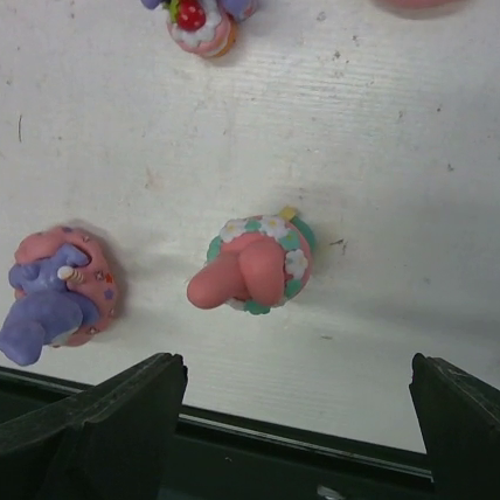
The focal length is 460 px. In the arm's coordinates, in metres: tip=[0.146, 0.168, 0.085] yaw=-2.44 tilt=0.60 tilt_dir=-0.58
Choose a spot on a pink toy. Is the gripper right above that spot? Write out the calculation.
Pink toy: pixel (259, 257)
Going straight down, the gripper lands at: (323, 267)
Gap right in the image ~ -0.017 m
Gap up in the image ~ 0.019 m
Image right, in the arm's axes = (cos(yaw), sin(yaw)) = (cos(-2.44), sin(-2.44)) = (-0.764, -0.645)
Image up, in the arm's axes = (-sin(yaw), cos(yaw)) = (0.645, -0.764)
Move = gap right * image right + gap up * image up = -0.017 * (-0.764, -0.645) + 0.019 * (0.645, -0.764) = (0.025, -0.004) m
Target = tip + move = (0.146, 0.168) + (0.025, -0.004) = (0.171, 0.164) m
Length of the move = sqrt(0.025**2 + (-0.004)**2) = 0.025 m
Lined up (within 0.02 m)? 0.025 >= 0.02, so no
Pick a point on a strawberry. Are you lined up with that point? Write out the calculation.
Strawberry: pixel (192, 18)
Going straight down, the gripper lands at: (323, 267)
Gap right in the image ~ -0.053 m
Gap up in the image ~ 0.108 m
Image right, in the arm's axes = (cos(yaw), sin(yaw)) = (cos(-2.44), sin(-2.44)) = (-0.764, -0.645)
Image up, in the arm's axes = (-sin(yaw), cos(yaw)) = (0.645, -0.764)
Move = gap right * image right + gap up * image up = -0.053 * (-0.764, -0.645) + 0.108 * (0.645, -0.764) = (0.110, -0.048) m
Target = tip + move = (0.146, 0.168) + (0.110, -0.048) = (0.256, 0.120) m
Length of the move = sqrt(0.110**2 + (-0.048)**2) = 0.120 m
Lined up (within 0.02 m)? 0.120 >= 0.02, so no
